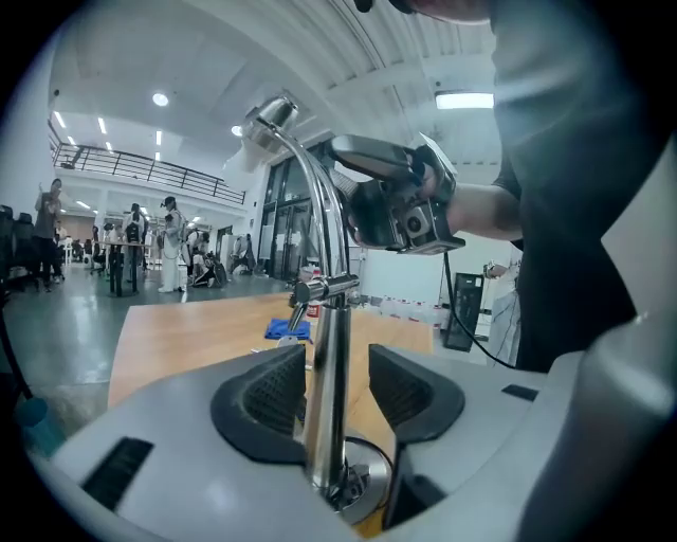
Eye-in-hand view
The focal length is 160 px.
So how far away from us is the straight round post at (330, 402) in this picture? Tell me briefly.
Close to 0.10 m.
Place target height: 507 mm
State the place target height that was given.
The place target height given is 507 mm.
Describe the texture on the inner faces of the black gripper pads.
The inner faces have a bumpy, grid-like texture.
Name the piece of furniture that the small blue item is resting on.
A wooden table.
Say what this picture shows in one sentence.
A gripper with two black pads is around a shiny metal post on a wooden table, while someone holds another device nearby and people stand in the background of a large room.
